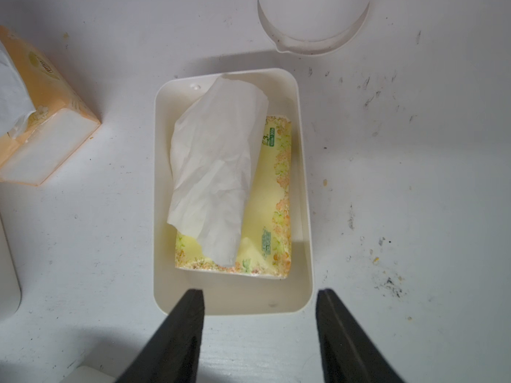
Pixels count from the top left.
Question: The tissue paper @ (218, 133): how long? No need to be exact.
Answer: 5 in

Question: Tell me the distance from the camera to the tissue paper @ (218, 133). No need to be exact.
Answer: 7 in

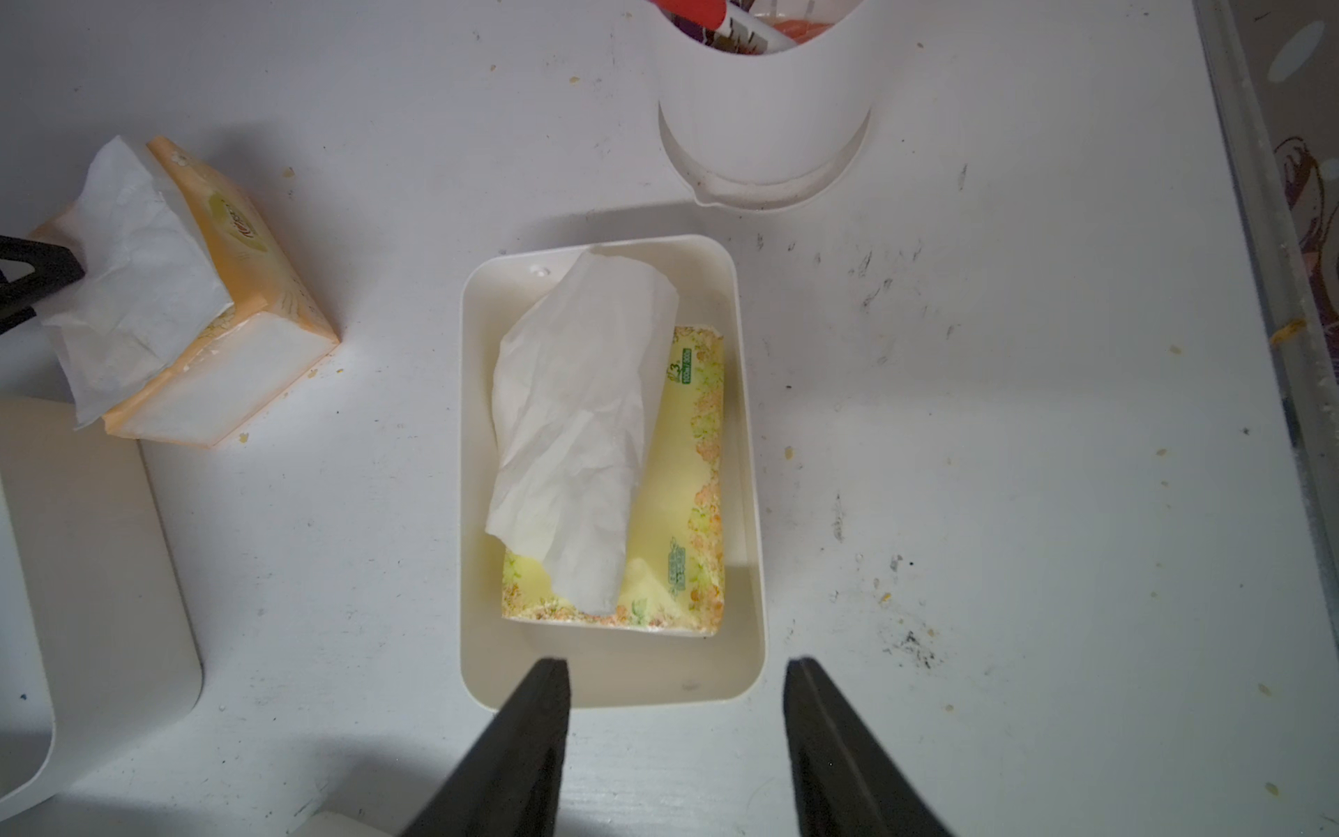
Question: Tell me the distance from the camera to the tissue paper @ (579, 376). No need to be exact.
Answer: 8 in

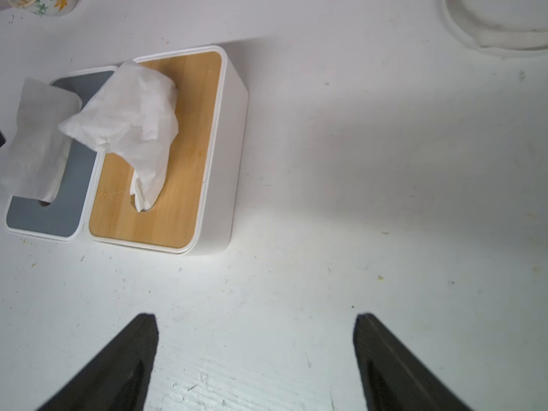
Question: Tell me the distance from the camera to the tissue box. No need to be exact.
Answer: 8 in

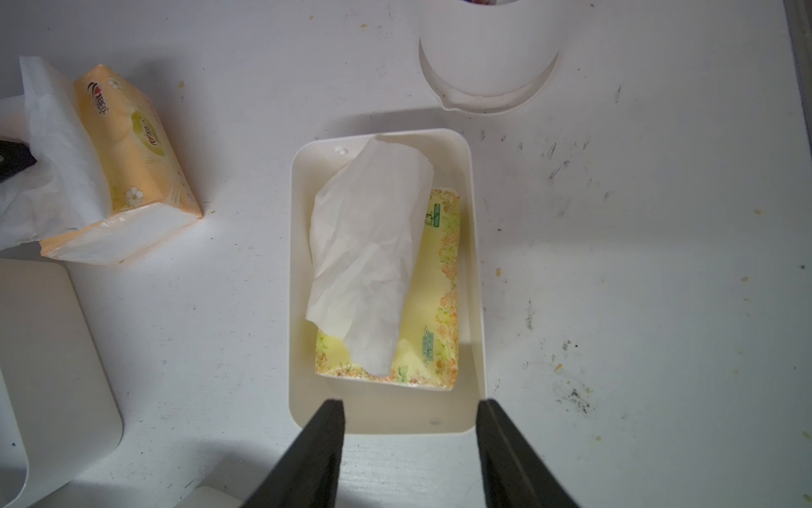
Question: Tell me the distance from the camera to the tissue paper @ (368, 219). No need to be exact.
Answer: 7 in

